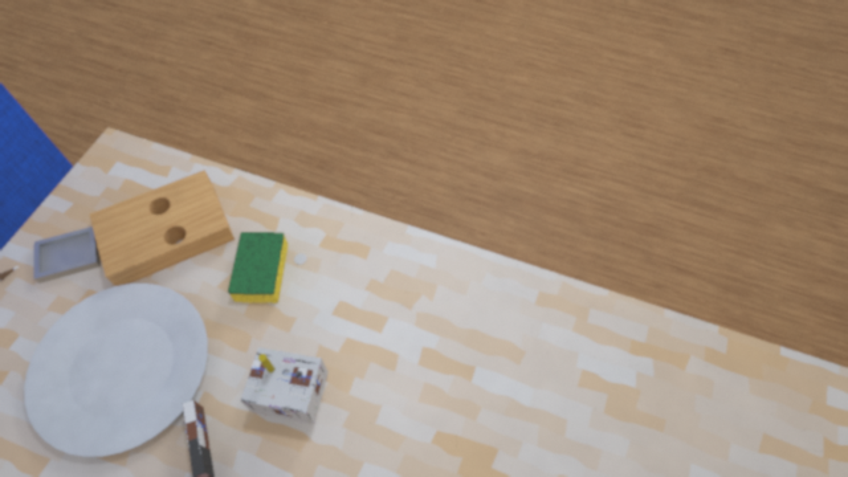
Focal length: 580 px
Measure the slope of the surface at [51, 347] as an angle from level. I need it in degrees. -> 12°
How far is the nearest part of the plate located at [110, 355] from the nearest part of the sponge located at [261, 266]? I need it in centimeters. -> 5.4 cm
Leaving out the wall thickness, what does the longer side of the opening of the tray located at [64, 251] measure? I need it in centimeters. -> 8.3 cm
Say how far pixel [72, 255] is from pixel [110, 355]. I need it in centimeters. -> 20.9 cm
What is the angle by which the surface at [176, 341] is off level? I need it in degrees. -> 15°
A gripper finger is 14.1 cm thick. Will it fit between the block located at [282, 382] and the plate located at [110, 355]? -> no
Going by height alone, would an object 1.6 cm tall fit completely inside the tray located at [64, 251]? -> no
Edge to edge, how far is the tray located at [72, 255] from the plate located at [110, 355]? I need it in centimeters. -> 5.9 cm
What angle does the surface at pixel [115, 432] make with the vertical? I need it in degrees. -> 77°
